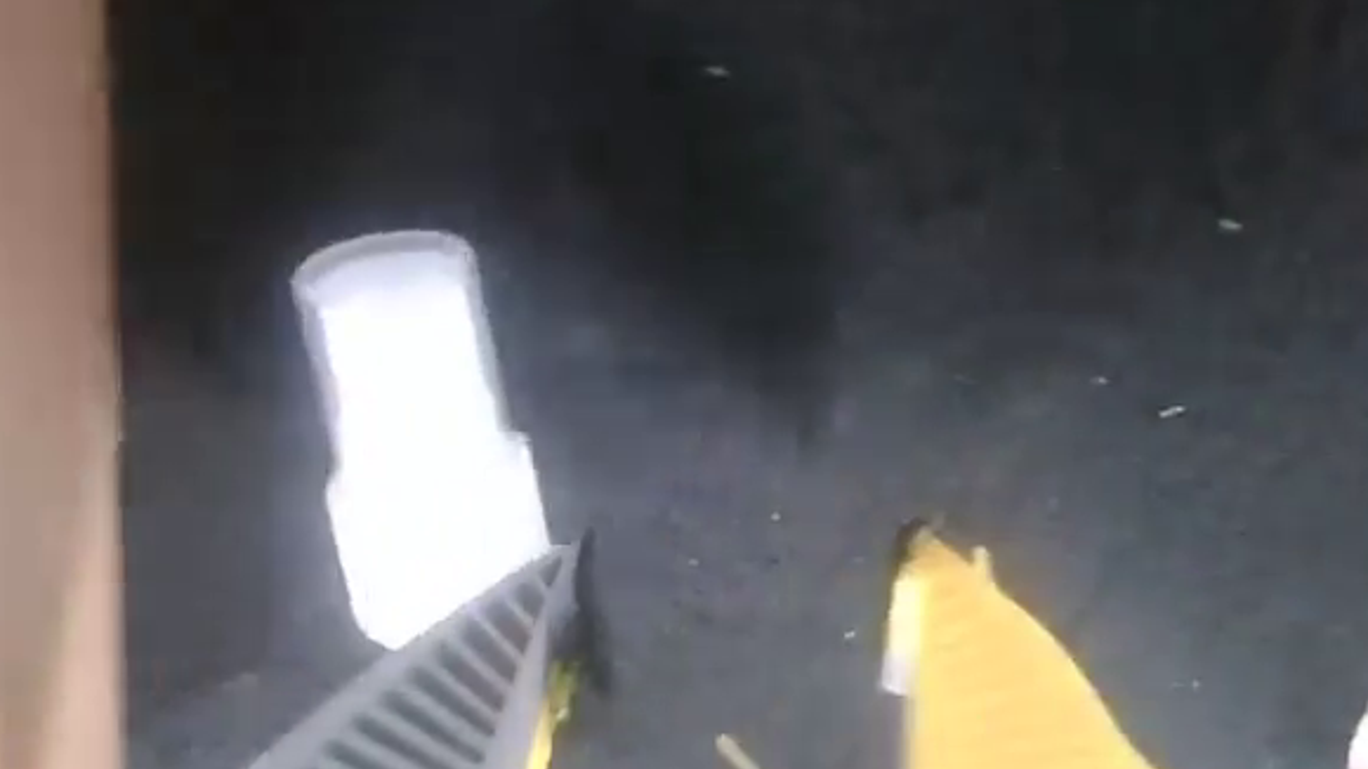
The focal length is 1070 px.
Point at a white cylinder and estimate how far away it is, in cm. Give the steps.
Position in the image: (435, 508)
Opposite edges: (335, 454), (504, 408)
Span in the image = √((504 − 335)² + (454 − 408)²) = 175 px
True span ≈ 2.2 cm
Distance from the camera = focal length × true span / span in the image = 1070 × 2.2 / 175 = 13.5 cm
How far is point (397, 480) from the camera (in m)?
0.14
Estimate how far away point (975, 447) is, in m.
0.16
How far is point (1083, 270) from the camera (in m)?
0.15
